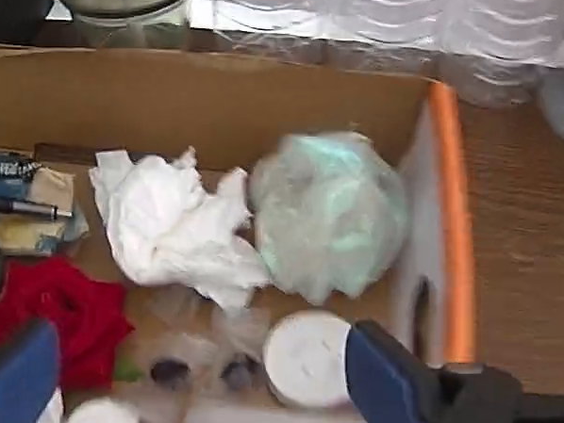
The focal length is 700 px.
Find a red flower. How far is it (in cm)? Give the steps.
Pixel: (84, 306)
Edges: (1, 294), (116, 348)
Span in the image = sqrt((116 - 1)**2 + (348 - 294)**2) = 127 px
True span ~ 4.9 cm
Distance = focal length * true span / span in the image = 700 * 4.9 / 127 = 27.0 cm
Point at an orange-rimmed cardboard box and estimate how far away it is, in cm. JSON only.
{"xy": [62, 106], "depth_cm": 32.6}
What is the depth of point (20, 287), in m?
0.264
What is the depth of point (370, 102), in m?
0.289
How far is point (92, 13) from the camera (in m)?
0.345
